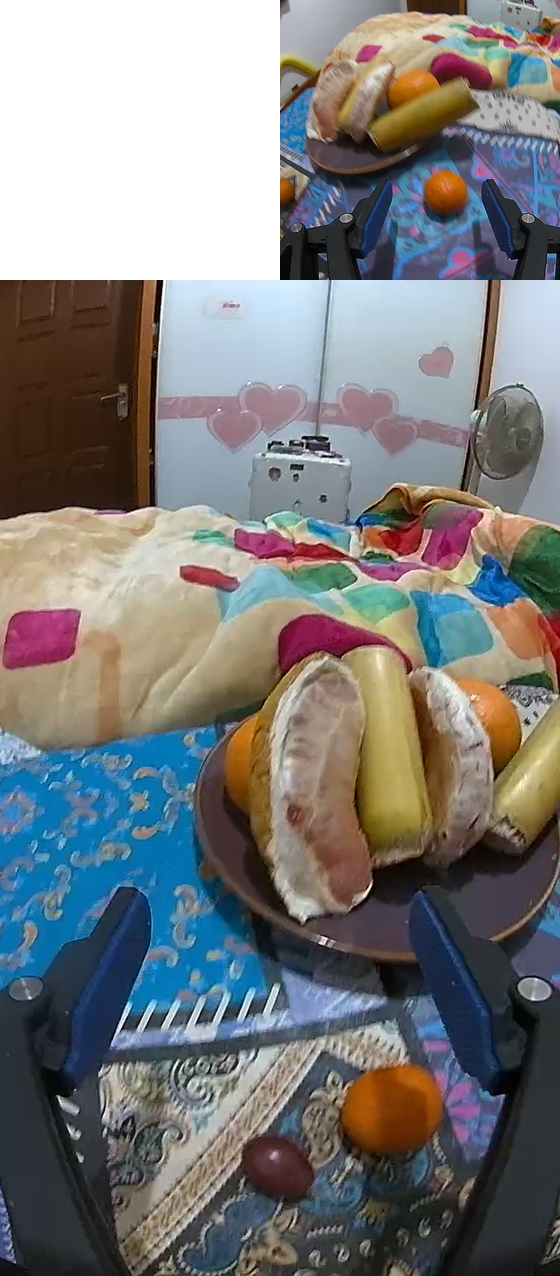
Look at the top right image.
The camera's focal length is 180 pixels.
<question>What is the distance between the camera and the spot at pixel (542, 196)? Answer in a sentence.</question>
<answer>The camera is 137 millimetres from the spot at pixel (542, 196).</answer>
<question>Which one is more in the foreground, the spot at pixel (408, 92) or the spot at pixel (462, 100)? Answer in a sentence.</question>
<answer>The spot at pixel (462, 100) is in front.</answer>
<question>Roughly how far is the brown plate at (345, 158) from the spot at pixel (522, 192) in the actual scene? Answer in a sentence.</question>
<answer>I get 189 millimetres.</answer>
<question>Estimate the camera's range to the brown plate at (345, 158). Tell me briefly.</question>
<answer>Looks like 193 millimetres.</answer>
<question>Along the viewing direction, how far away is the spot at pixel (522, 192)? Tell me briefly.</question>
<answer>145 millimetres from the camera.</answer>
